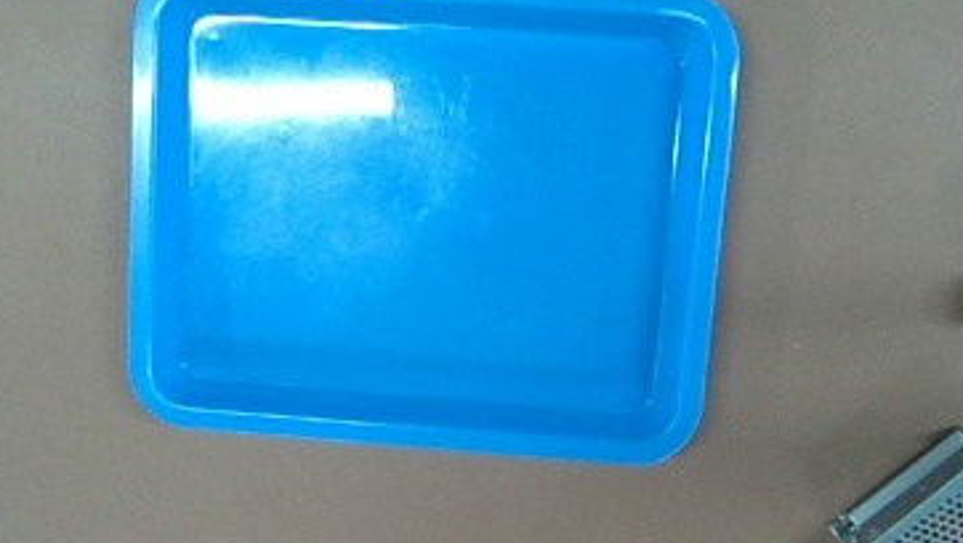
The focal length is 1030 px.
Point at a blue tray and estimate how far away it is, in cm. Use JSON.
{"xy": [429, 195], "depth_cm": 60.5}
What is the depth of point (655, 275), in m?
0.606
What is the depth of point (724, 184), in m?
0.569
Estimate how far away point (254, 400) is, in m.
0.614
